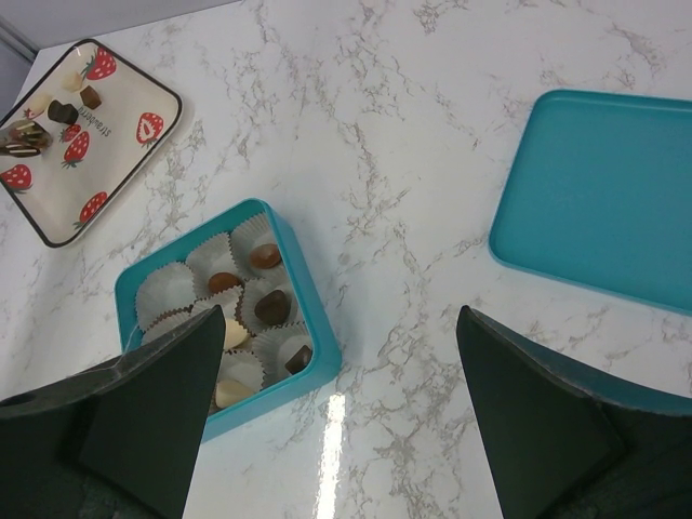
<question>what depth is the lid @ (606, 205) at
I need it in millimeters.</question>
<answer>Around 357 mm.</answer>
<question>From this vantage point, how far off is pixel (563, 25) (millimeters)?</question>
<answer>It's 437 mm away.</answer>
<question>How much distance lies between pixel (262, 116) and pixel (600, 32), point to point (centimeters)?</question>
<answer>38.1 cm</answer>
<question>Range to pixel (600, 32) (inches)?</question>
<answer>Looks like 16.6 in.</answer>
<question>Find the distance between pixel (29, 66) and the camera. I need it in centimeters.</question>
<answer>80.6 cm.</answer>
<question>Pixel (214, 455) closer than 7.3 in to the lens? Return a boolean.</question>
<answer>False</answer>
